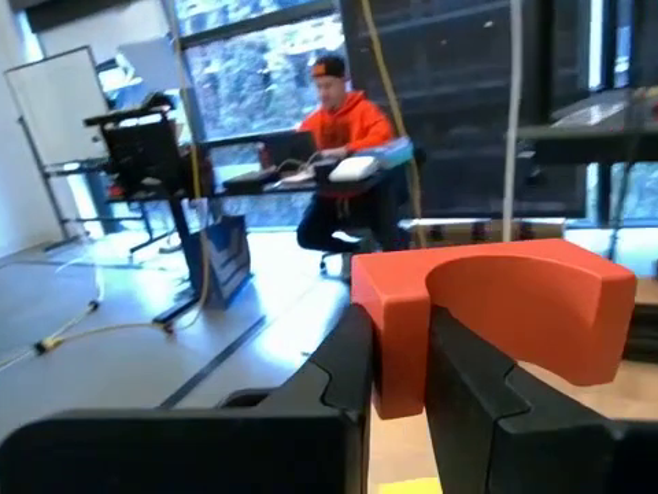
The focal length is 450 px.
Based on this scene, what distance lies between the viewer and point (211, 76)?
3.66 meters

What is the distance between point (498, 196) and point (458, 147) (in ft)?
1.44

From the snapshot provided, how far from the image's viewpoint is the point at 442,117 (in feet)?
9.95

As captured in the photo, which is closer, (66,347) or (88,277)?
(66,347)

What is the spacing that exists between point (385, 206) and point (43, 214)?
4.07 metres

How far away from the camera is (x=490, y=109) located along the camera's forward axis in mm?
2903

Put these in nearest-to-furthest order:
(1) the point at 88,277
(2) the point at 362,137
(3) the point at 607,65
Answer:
(2) the point at 362,137
(3) the point at 607,65
(1) the point at 88,277

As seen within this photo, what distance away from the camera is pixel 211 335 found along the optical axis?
246.0cm

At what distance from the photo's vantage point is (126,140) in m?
2.21

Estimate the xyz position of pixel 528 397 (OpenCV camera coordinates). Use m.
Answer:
(0.028, 0.021, 0.062)

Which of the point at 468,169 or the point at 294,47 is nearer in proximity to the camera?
the point at 468,169

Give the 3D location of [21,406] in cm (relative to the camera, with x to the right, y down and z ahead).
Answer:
(-142.4, 74.0, 207.2)

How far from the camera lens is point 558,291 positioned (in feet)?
0.35

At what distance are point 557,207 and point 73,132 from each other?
13.080ft

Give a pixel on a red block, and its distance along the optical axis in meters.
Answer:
[502,316], 0.115 meters

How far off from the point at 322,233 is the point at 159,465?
2657mm

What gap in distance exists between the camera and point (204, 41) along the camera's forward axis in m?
3.60

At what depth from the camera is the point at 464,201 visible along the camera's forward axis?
3139mm
